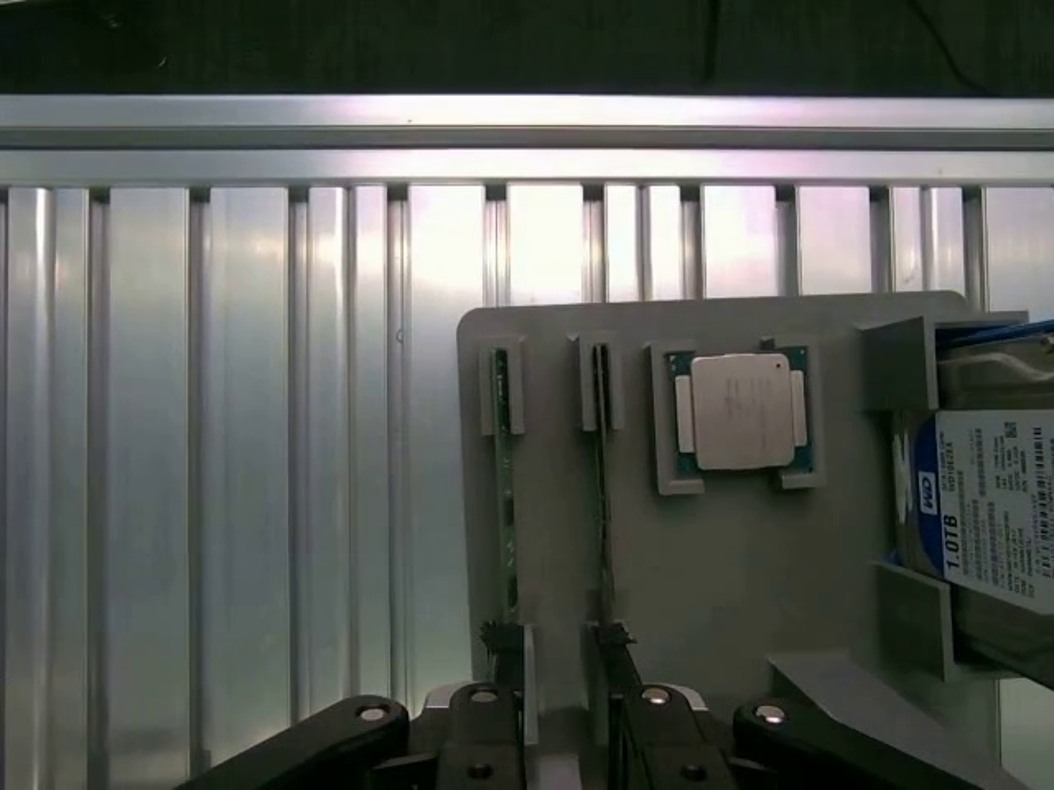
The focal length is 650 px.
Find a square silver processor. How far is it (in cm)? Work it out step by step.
Position in the image: (741, 390)
Opposite edges: (740, 354), (746, 467)
Size in the image = √((746 − 740)² + (467 − 354)²) = 113 px
True size ≈ 4.2 cm
Distance = focal length × true size / size in the image = 650 × 4.2 / 113 = 24.2 cm
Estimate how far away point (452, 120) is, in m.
0.263
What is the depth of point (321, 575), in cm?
25.3
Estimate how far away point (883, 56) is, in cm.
117.8
